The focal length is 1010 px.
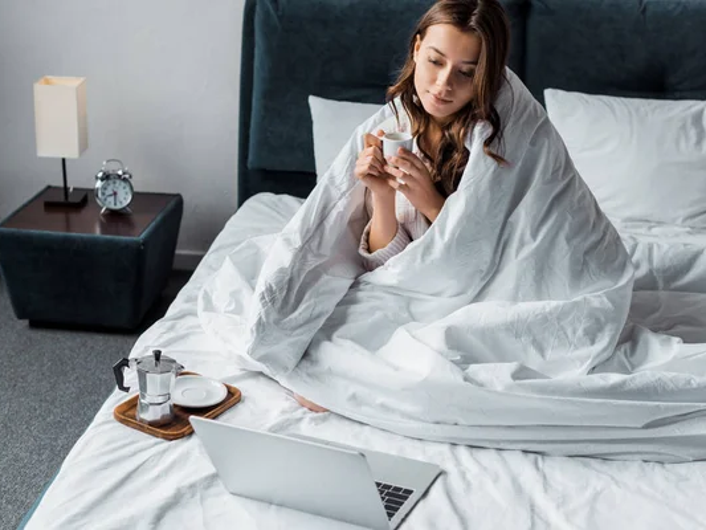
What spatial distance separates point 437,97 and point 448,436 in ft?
2.12

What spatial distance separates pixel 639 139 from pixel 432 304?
1202 millimetres

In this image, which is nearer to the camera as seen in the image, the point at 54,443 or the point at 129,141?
the point at 54,443

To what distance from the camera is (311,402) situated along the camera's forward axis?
1949 millimetres

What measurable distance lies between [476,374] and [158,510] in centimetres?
64

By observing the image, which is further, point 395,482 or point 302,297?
point 302,297

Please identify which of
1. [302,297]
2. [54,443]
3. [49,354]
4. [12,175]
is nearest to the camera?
[302,297]

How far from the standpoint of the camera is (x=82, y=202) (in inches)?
132

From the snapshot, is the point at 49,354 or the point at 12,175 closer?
the point at 49,354

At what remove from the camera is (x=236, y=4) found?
3.42 m

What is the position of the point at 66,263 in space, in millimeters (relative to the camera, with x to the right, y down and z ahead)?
(-867, -6, 3060)

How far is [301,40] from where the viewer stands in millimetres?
3195

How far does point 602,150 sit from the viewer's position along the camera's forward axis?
3.02 m

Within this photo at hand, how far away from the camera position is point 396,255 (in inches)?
83.5

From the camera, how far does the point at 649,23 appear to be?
313cm

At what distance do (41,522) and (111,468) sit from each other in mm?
173

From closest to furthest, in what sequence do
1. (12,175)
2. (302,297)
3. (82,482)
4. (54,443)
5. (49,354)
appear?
(82,482) → (302,297) → (54,443) → (49,354) → (12,175)

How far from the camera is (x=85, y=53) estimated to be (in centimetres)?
351

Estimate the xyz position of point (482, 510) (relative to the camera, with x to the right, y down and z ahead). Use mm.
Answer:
(208, 394, 1629)

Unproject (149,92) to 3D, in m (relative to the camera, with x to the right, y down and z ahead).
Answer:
(-0.71, -0.61, 3.54)

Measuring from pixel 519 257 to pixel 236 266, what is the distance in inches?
26.7

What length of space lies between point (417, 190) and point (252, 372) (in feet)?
1.67

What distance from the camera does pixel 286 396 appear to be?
2008 millimetres
